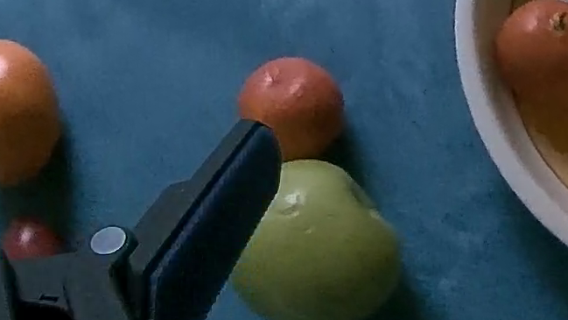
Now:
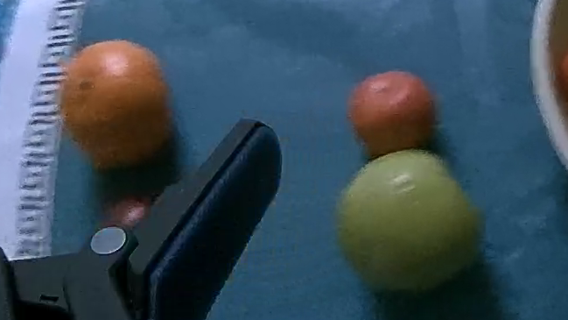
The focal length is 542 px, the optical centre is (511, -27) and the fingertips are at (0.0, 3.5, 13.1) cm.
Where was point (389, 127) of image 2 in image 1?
[282, 129]
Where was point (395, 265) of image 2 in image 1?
[299, 301]
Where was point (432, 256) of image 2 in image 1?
[344, 289]
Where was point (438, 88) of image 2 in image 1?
[349, 74]
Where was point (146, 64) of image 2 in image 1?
[26, 65]
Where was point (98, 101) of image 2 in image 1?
out of view
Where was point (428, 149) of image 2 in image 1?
[329, 157]
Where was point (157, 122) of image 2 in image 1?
[42, 130]
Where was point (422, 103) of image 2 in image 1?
[321, 96]
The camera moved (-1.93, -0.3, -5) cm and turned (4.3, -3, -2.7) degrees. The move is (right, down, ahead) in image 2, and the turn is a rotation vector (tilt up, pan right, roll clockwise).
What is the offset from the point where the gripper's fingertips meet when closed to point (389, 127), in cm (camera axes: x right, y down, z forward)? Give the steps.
Match in image 1: (282, 129)
Lens distortion: too large to triangulate
Estimated depth ≈ 20.9 cm
Right of the camera ≈ -5.0 cm
Down from the camera ≈ 6.2 cm
Offset = (right, down, depth) − fingertips = (-5.0, 6.2, 20.9) − (0.0, 3.5, 13.1) = (-5.0, 2.7, 7.8) cm
Would closing now pinch that exact spot? no
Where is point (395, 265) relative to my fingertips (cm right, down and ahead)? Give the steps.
Match in image 1: (299, 301)
Lens distortion: too large to triangulate
Estimated depth ≈ 16.8 cm
Right of the camera ≈ -4.1 cm
Down from the camera ≈ 10.3 cm
Offset = (right, down, depth) − fingertips = (-4.1, 10.3, 16.8) − (0.0, 3.5, 13.1) = (-4.1, 6.8, 3.7) cm
Would closing now pinch that exact spot? no
